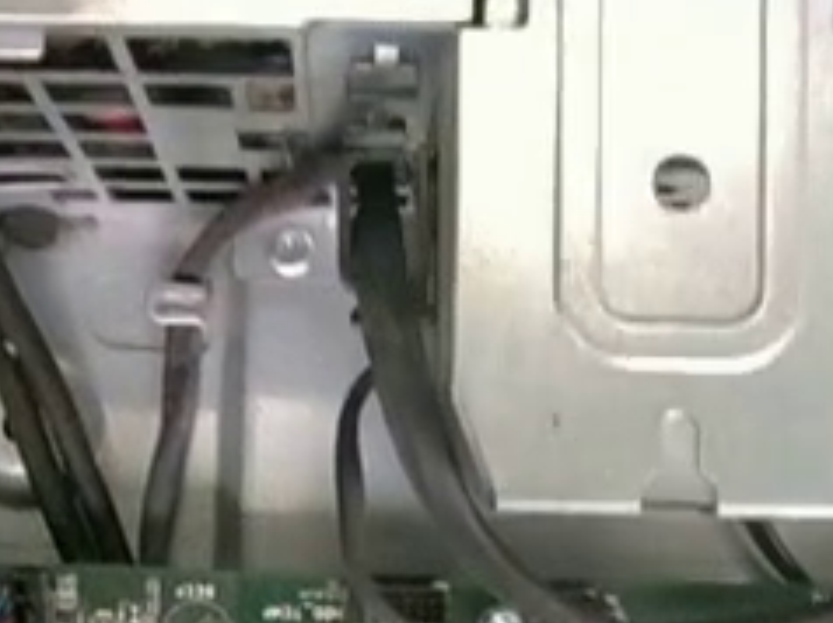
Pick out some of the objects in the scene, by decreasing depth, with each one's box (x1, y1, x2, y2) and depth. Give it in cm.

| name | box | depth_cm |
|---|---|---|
| silver metal bracket | [147, 276, 210, 332] | 24.4 |
| black cable | [735, 522, 819, 592] | 23.3 |
| black cable | [140, 147, 350, 567] | 21.4 |

